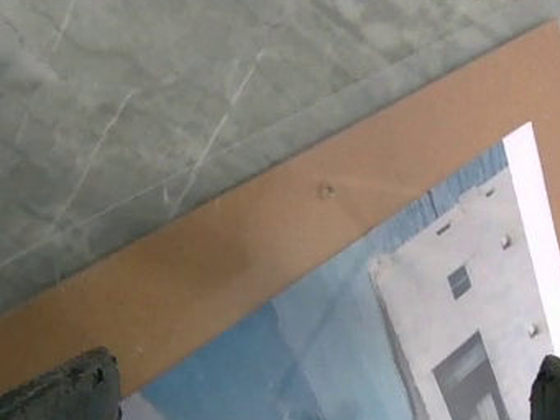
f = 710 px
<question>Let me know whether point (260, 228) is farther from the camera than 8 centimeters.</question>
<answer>Yes.</answer>
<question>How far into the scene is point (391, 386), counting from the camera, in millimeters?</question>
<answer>216 millimeters.</answer>
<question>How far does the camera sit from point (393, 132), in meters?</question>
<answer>0.205 meters.</answer>
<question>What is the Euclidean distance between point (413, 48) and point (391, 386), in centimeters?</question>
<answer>10.2 centimeters.</answer>
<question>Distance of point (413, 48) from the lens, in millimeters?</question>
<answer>209 millimeters.</answer>
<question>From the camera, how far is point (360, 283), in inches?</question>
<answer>8.1 inches.</answer>
